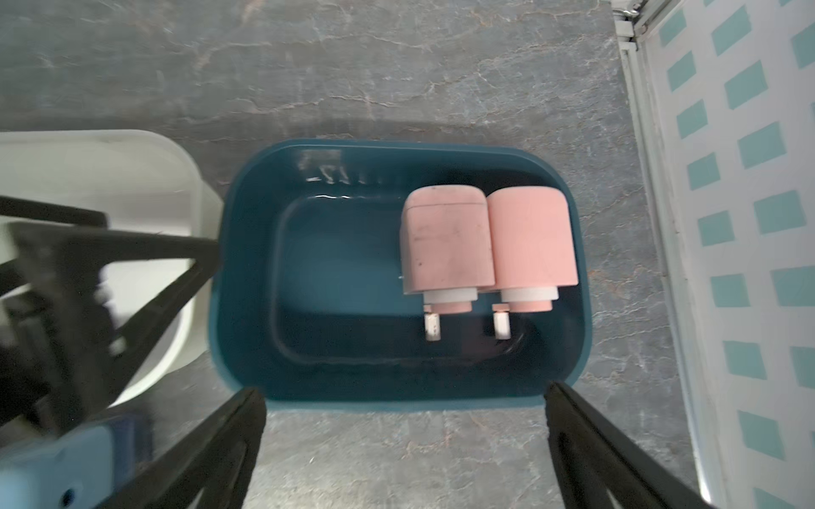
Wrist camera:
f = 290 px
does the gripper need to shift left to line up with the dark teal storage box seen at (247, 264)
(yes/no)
Yes.
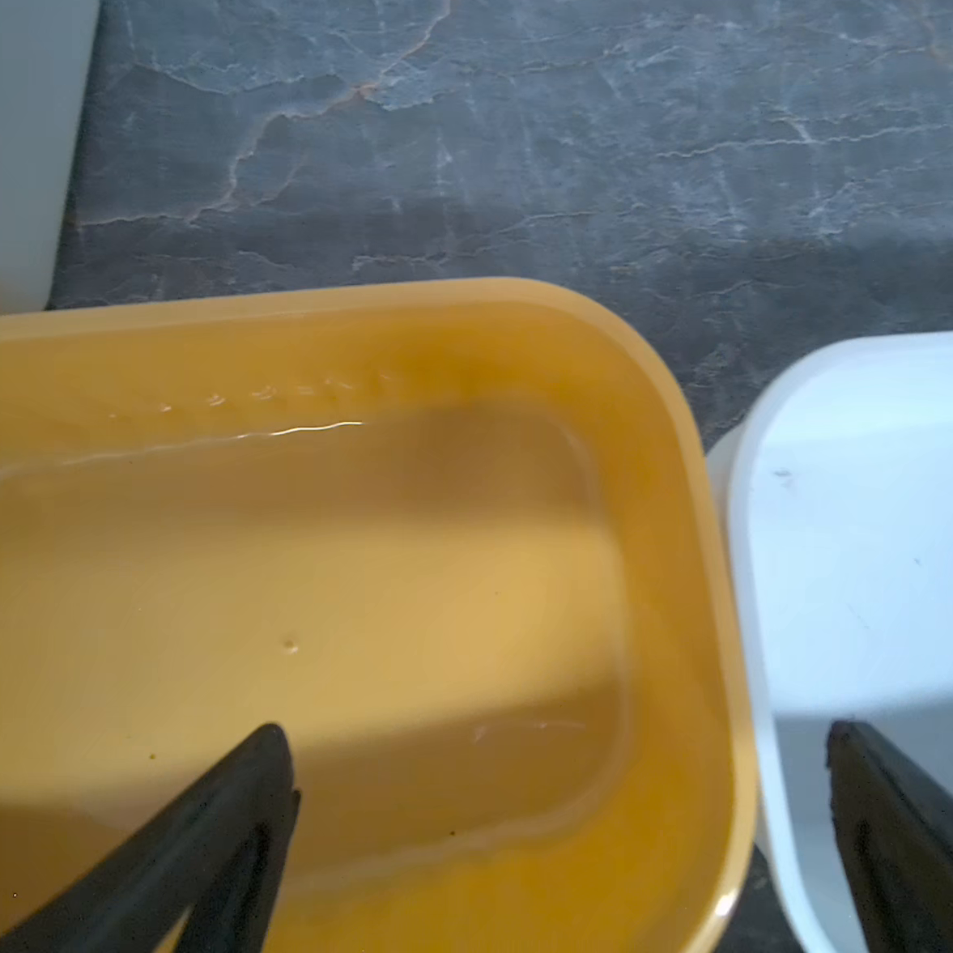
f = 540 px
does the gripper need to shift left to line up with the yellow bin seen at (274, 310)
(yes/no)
Yes.
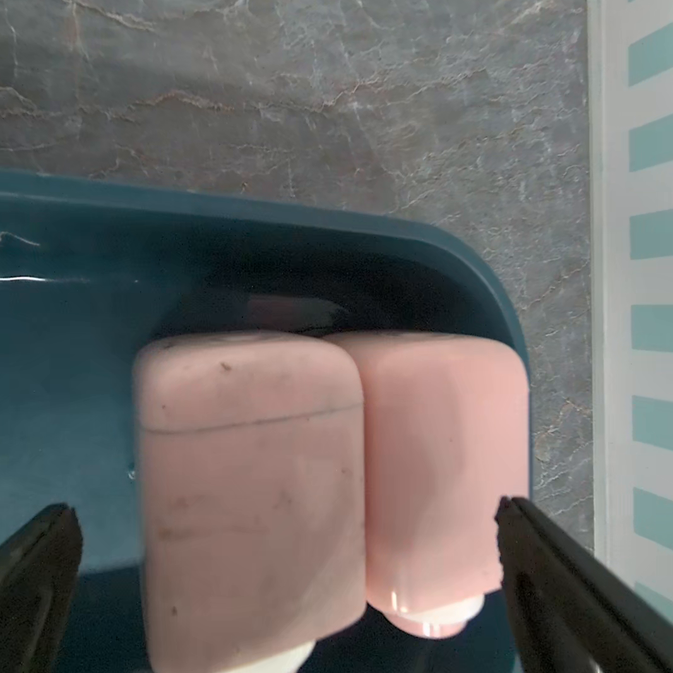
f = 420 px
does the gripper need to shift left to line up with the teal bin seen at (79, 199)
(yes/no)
Yes.
